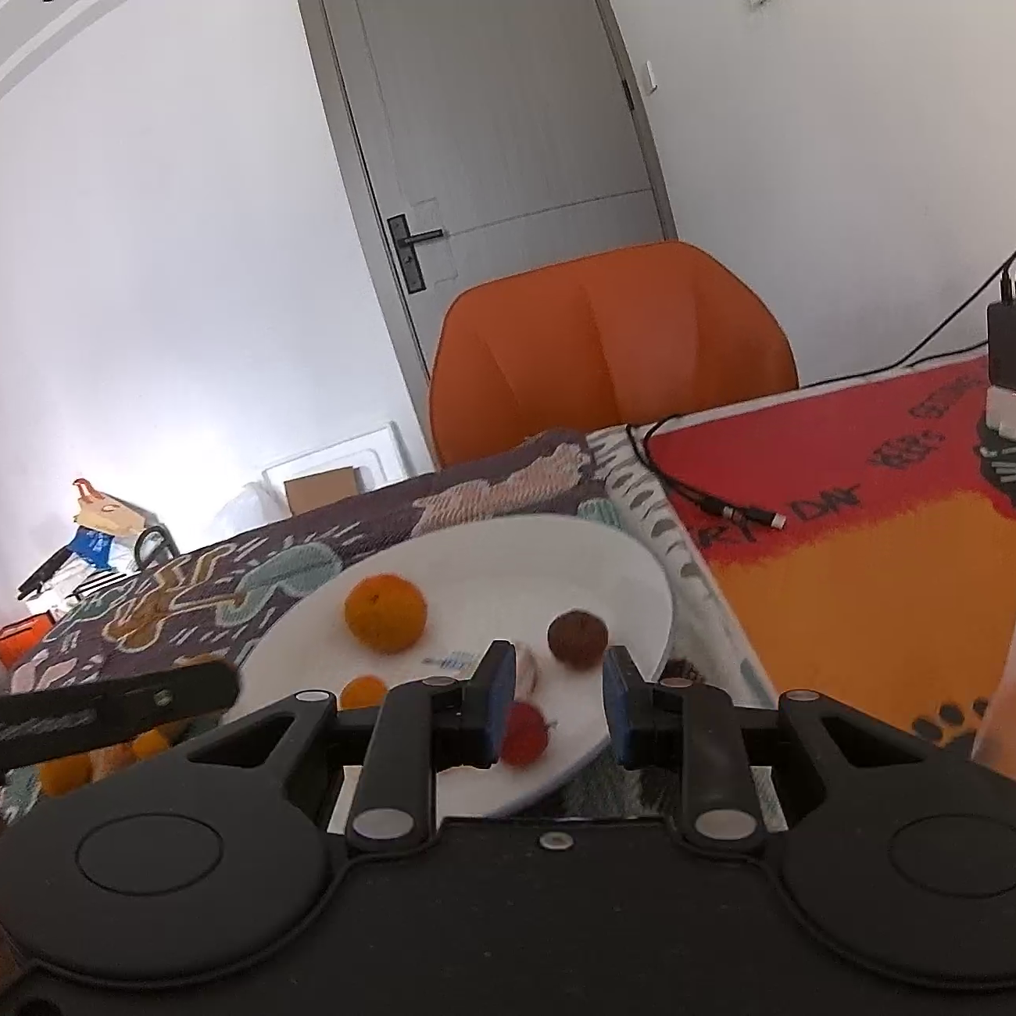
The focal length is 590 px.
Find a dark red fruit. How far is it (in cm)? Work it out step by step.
Pixel: (577, 639)
Endpoints: (566, 666), (588, 612)
Size in the image = sqrt((588 - 566)**2 + (666 - 612)**2) = 58 px
True size ~ 2.5 cm
Depth = focal length * true size / size in the image = 590 * 2.5 / 58 = 25.4 cm
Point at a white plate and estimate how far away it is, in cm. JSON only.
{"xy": [509, 571], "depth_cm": 30.8}
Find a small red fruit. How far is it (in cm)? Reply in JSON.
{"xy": [527, 733], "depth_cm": 20.3}
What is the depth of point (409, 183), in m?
1.439
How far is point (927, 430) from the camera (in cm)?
39.0
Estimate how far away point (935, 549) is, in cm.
27.0
